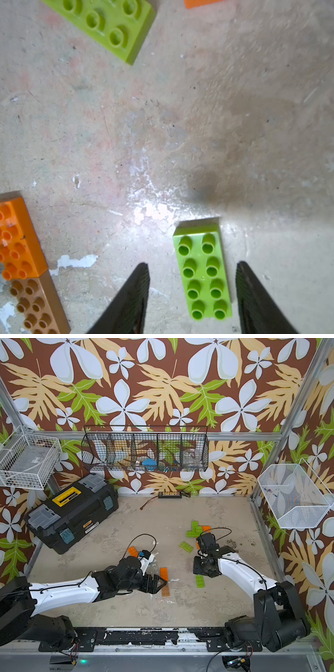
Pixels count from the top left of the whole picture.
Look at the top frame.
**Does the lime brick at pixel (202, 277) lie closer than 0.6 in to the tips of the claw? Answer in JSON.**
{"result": false}

